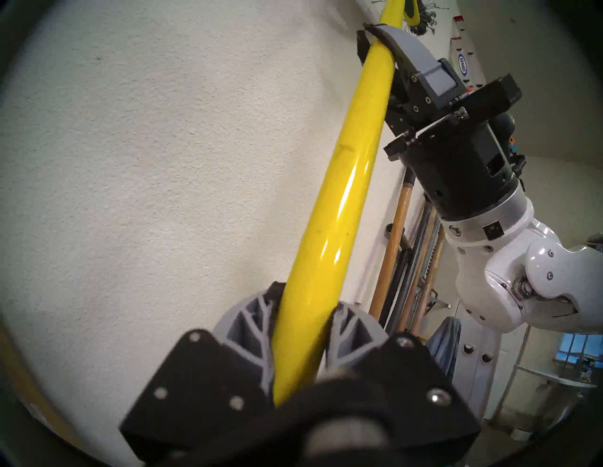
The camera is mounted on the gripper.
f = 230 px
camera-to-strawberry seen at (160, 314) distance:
strawberry not visible
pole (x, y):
(326, 244)
